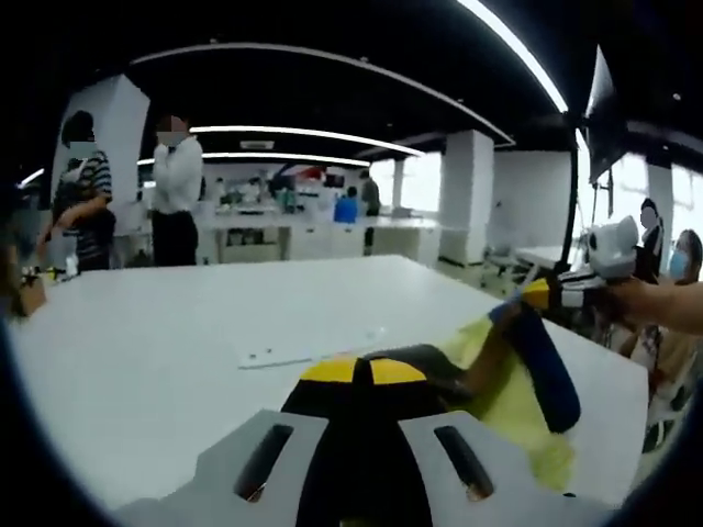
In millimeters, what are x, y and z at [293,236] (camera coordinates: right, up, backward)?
(-632, 210, -2118)

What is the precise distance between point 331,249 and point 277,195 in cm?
361.4

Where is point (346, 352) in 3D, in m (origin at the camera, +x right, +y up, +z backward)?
(-0.026, -0.164, -0.385)

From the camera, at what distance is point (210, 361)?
299mm

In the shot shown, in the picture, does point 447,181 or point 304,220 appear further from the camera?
point 447,181

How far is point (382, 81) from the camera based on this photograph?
8.319 ft

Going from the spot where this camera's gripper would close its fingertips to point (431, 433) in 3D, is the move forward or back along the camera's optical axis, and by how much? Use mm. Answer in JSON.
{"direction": "back", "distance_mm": 72}

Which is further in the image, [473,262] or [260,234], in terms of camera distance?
[260,234]

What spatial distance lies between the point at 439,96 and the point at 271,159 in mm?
4548

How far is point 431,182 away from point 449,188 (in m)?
1.134

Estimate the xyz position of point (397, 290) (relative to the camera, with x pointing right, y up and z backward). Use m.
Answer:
(0.108, -0.094, -0.695)

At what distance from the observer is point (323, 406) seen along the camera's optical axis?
0.218 ft

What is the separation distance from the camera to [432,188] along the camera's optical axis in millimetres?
5007

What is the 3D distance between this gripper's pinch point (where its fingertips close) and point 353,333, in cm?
34.0

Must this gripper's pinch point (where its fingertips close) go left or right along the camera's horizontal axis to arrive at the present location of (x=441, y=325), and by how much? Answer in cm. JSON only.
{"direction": "right", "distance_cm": 18.4}

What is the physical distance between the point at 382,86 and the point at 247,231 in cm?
352.7

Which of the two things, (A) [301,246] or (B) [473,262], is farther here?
(B) [473,262]

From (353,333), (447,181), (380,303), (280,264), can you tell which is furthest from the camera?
(447,181)

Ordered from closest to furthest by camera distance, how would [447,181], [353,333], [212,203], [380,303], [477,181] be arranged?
[353,333], [380,303], [212,203], [477,181], [447,181]

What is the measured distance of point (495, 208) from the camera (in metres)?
4.147

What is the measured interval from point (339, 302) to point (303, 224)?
1690 mm

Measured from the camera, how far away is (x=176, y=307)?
431mm

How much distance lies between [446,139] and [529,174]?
5.939 feet

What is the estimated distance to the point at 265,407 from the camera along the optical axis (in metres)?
0.241

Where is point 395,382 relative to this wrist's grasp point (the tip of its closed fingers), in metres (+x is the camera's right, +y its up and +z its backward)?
(0.016, 0.001, 0.041)

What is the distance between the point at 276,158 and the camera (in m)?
5.458

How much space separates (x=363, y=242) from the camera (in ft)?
8.120
